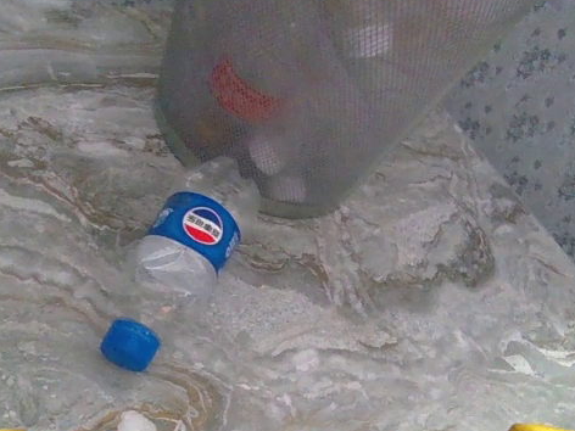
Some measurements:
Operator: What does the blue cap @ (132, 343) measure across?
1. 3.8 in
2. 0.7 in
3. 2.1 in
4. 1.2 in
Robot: 4.
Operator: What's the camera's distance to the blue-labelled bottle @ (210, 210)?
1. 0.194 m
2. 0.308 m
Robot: 2.
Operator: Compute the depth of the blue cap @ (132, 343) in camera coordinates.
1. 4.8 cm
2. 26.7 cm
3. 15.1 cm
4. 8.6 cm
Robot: 2.
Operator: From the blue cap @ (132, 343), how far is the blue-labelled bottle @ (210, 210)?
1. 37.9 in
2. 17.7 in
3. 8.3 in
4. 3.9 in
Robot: 4.
